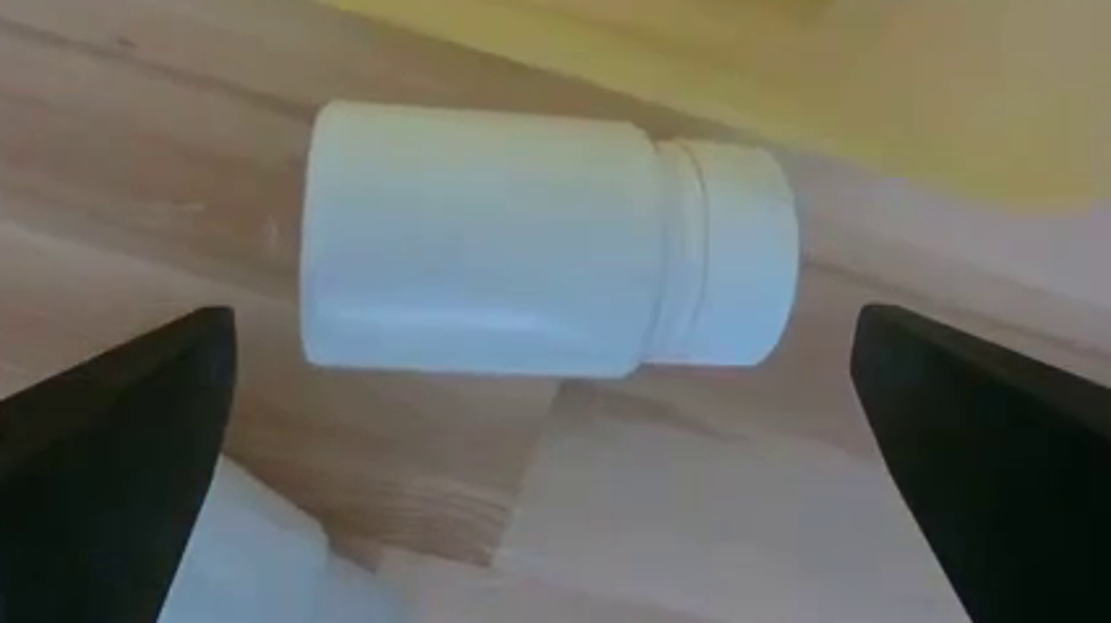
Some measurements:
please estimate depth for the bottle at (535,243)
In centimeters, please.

Approx. 11.5 cm

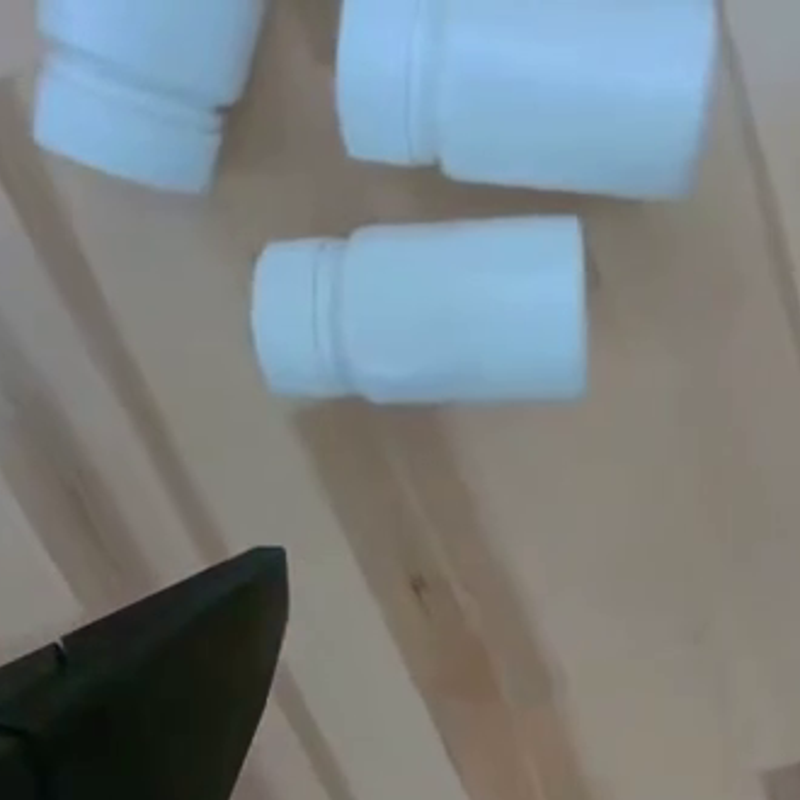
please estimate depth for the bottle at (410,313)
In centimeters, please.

Approx. 16.2 cm

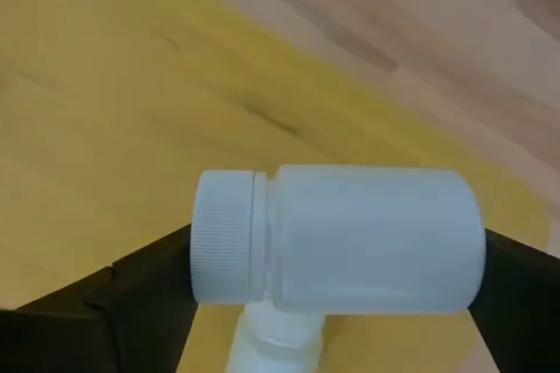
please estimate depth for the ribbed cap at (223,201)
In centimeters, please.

Approx. 8.8 cm

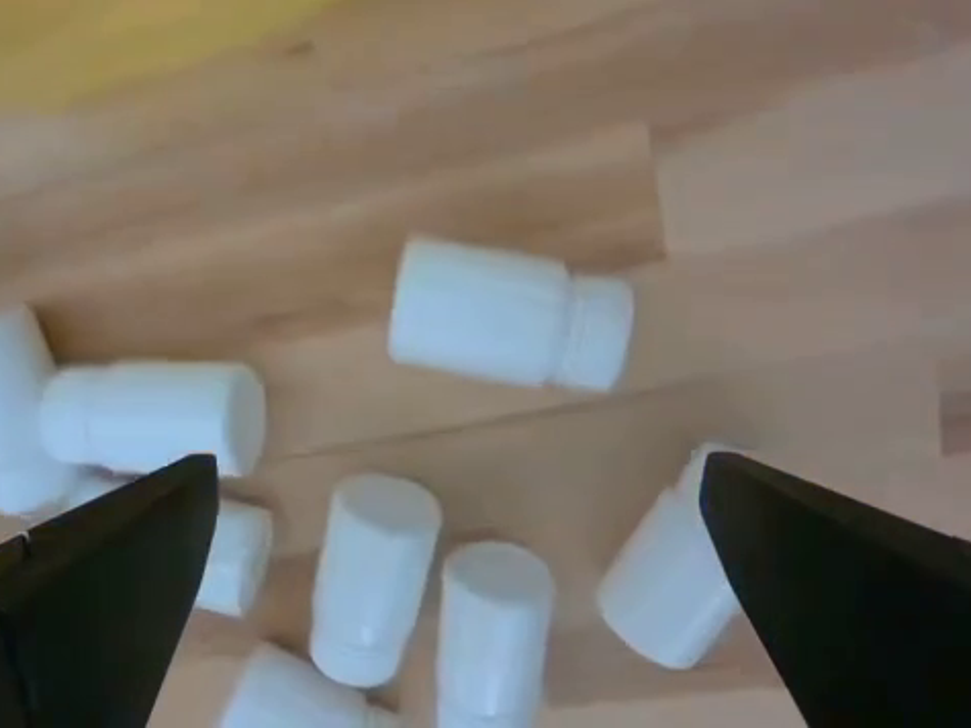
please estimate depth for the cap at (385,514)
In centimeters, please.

Approx. 22.6 cm

